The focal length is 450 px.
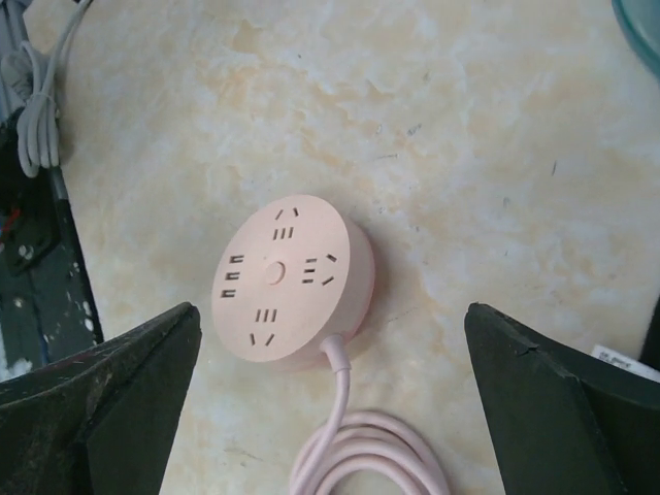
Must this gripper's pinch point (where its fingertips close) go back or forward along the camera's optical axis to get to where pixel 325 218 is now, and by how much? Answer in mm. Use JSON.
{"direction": "forward", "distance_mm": 121}

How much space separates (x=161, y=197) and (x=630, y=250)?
349 millimetres

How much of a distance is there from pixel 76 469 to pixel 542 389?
0.299 feet

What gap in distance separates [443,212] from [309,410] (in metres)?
0.152

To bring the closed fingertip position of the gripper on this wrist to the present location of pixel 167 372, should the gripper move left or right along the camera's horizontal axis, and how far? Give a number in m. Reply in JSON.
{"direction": "left", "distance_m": 0.046}

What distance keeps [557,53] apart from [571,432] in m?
0.251

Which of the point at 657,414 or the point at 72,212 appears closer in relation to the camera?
the point at 657,414

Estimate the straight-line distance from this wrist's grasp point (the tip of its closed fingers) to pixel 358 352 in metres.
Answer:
0.138

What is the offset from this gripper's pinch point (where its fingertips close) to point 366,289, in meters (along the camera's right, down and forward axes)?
(0.019, 0.003, 0.110)

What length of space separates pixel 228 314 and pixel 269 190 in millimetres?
102

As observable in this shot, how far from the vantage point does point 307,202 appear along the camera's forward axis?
0.926 feet

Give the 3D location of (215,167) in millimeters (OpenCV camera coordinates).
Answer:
(-94, -66, 371)

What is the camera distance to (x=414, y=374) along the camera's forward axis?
26.0 centimetres

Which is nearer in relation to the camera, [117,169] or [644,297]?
[644,297]

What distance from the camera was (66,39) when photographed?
20.41 inches

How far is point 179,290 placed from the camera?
14.18 inches

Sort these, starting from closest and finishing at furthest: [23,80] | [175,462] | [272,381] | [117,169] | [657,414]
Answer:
[657,414] < [272,381] < [175,462] < [117,169] < [23,80]

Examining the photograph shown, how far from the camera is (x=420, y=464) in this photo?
238mm

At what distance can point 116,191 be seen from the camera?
0.424 m

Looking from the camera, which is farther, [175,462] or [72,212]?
[72,212]

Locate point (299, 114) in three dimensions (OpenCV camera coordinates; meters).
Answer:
(-0.023, -0.101, 0.341)

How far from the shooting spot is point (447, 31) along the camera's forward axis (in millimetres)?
297

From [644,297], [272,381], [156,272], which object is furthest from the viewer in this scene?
[156,272]

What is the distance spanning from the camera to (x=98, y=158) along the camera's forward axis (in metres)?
0.449

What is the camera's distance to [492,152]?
0.871 ft

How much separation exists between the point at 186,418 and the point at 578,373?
1.011ft

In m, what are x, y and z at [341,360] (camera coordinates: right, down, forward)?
(0.007, 0.061, 0.241)
